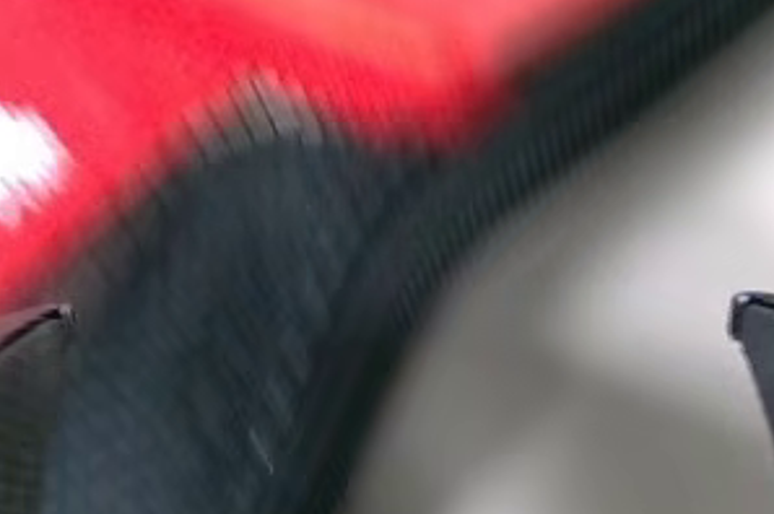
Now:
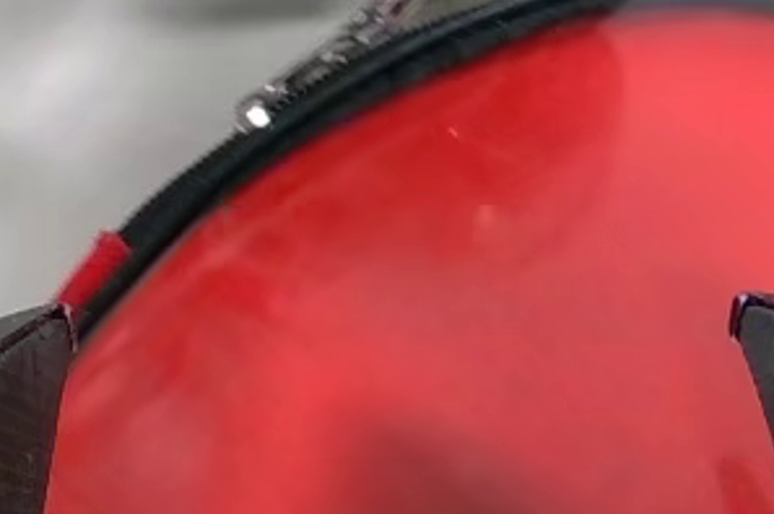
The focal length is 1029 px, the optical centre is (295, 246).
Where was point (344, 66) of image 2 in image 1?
out of view
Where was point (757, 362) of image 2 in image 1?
on the gripper
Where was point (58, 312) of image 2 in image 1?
on the gripper
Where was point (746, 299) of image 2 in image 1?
on the gripper
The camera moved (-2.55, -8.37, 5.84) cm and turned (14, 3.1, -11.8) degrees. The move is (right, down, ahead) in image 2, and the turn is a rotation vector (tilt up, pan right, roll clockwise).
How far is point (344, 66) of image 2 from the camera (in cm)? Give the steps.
In image 1: out of view, so can't triangulate
Depth by eye ≈ 17.0 cm
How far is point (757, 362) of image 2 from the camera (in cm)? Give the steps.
In image 1: it moves with the camera, so can't triangulate
Depth by eye ≈ 10.1 cm
